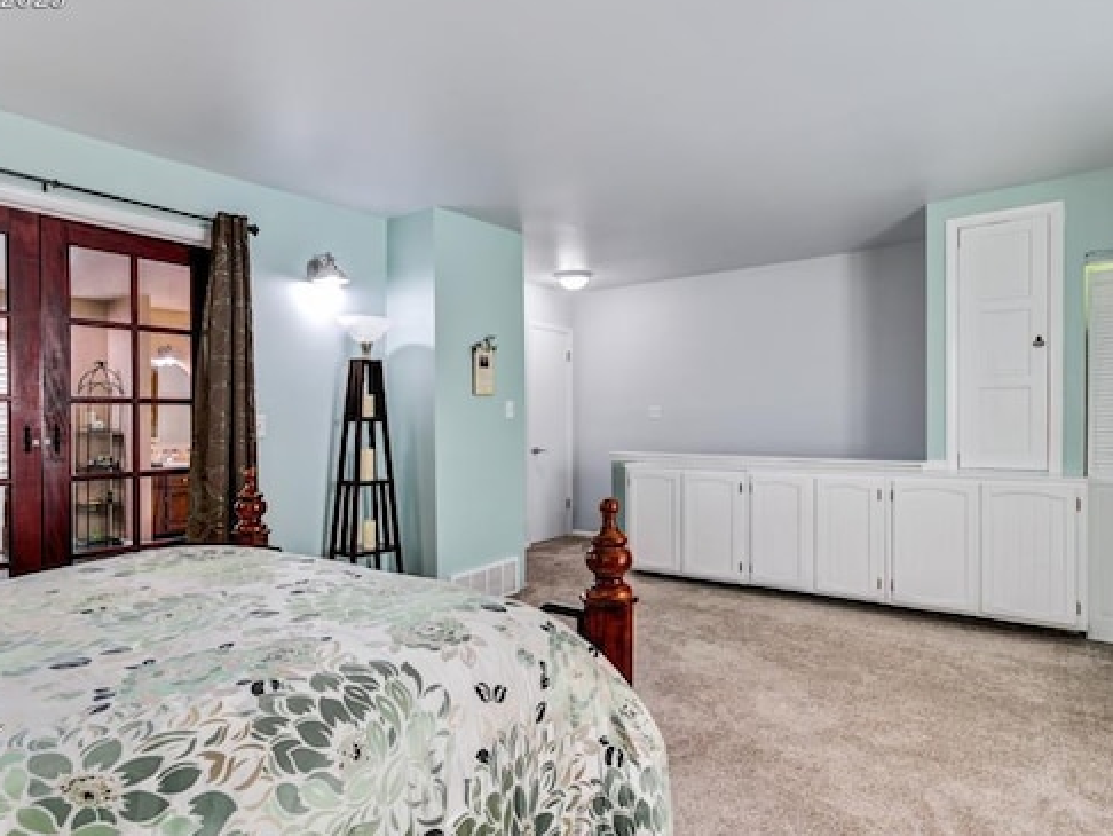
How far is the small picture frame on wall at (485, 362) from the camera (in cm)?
439.5
